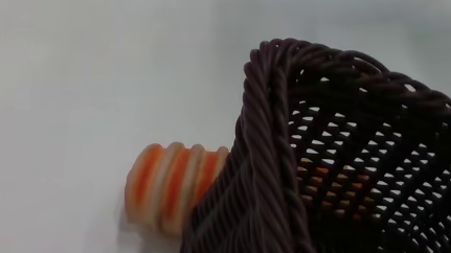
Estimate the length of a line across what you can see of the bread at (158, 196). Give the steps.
True size ≈ 5.3 cm
Edge pixels: (141, 224), (189, 147)
Apparent size = √((189 - 141)² + (224 - 147)²) = 91 px
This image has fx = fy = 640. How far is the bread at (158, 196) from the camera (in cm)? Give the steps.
Depth = focal length × true size / apparent size = 640 × 5.3 / 91 = 37.3 cm
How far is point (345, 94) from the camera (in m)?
0.313
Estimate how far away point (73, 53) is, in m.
0.509
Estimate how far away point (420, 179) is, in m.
0.329
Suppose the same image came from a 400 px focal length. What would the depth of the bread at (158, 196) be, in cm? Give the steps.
Depth = focal length × true size / apparent size = 400 × 5.3 / 91 = 23.3 cm
